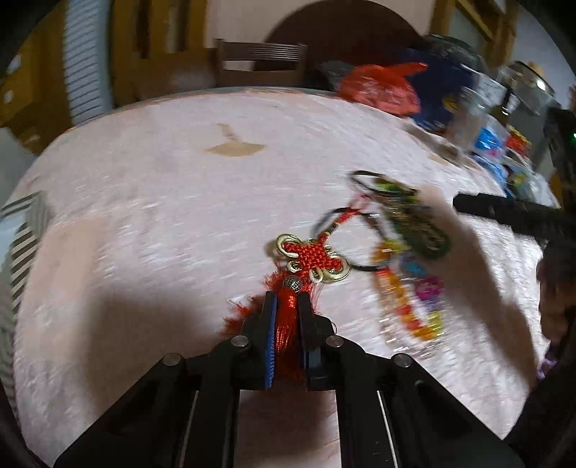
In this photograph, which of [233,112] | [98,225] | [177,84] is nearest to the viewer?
[98,225]

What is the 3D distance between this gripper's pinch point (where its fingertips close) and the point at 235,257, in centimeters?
4.6

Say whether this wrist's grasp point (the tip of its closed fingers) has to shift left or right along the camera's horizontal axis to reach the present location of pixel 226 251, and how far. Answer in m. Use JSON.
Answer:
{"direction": "left", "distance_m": 0.042}

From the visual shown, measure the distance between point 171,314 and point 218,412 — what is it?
86 mm

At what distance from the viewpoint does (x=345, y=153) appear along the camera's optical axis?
27.3 centimetres

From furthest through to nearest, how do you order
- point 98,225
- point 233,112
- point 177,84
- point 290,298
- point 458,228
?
point 177,84, point 233,112, point 458,228, point 98,225, point 290,298

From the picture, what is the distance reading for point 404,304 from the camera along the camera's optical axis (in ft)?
0.451

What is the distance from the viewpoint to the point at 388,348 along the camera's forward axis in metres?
0.117

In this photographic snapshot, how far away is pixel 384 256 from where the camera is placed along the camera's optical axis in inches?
6.47

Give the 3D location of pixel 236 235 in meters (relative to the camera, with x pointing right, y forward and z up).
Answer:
(-0.038, 0.159, 0.004)

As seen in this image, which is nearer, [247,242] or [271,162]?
[247,242]

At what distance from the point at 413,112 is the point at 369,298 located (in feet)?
2.010

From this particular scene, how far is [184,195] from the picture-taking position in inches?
7.12

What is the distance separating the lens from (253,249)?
0.153m

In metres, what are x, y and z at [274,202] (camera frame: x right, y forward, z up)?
(-0.012, 0.187, 0.033)

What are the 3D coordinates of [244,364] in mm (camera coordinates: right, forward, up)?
(-16, 70, -44)

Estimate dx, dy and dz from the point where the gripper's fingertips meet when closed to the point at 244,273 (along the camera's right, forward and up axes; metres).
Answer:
(-0.028, 0.010, 0.015)

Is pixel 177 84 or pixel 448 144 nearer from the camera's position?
pixel 448 144

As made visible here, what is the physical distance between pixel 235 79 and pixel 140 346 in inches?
37.24

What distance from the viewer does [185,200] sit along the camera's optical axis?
0.177 meters

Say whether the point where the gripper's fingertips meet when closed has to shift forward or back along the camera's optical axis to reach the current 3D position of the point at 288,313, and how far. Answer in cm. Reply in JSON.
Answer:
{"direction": "back", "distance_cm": 2.1}

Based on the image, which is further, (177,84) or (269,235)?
(177,84)

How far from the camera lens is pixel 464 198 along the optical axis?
0.445 feet

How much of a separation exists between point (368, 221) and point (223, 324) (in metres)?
0.146

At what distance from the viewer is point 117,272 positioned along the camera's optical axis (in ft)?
0.401

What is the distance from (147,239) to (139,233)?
0.040ft

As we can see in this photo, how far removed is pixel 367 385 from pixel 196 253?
0.429 feet
